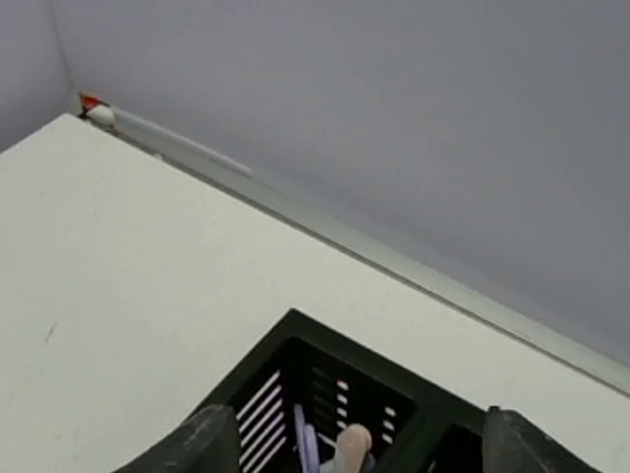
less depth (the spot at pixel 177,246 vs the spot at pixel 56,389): the spot at pixel 56,389
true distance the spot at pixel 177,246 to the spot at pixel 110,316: 3.3 inches
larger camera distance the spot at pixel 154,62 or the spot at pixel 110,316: the spot at pixel 154,62
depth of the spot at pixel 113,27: 27.3 inches
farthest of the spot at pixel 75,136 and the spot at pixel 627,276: the spot at pixel 75,136
